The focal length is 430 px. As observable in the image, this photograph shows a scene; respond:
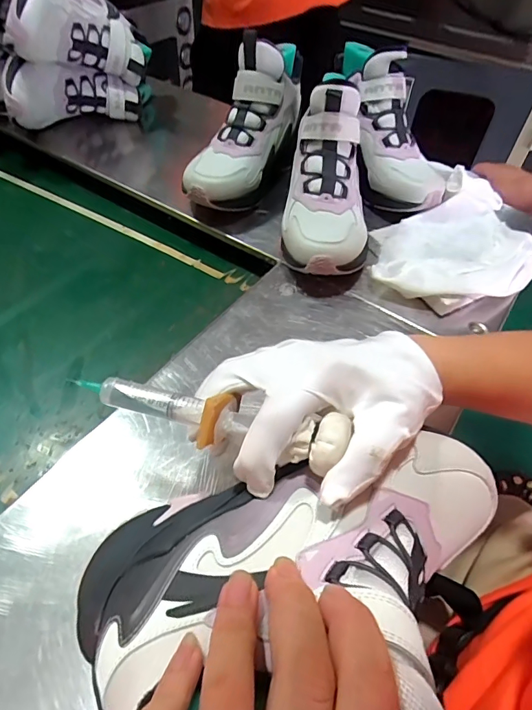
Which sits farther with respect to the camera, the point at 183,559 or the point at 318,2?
the point at 318,2

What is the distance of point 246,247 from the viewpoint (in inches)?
19.92

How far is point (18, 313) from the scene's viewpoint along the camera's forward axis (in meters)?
0.465

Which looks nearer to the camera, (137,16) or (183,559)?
(183,559)

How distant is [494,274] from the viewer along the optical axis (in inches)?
17.49

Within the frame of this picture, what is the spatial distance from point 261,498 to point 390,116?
0.486 metres

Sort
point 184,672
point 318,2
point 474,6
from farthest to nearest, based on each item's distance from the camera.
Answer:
point 474,6 > point 318,2 > point 184,672

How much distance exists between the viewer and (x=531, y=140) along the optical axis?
1360mm

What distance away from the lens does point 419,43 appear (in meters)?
1.344

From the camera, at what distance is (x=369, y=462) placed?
207mm

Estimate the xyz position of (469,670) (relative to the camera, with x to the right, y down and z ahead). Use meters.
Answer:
(0.149, 0.231, 0.317)

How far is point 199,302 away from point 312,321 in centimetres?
14.2

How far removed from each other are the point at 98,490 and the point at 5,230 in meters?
0.414

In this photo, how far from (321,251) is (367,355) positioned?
0.618 feet

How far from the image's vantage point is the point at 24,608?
26.9 cm

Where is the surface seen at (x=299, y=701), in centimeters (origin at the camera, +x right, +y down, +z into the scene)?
(1.0, 10.3, 12.9)

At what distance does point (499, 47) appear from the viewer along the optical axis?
3.985 feet

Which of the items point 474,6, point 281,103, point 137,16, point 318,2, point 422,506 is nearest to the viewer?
point 422,506

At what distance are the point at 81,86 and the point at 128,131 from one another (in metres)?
0.084

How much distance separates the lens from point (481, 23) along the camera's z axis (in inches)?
45.09

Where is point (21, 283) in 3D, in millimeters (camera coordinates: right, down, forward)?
(-279, -82, 494)

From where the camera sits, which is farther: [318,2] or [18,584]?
[318,2]

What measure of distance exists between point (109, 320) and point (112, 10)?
0.480m
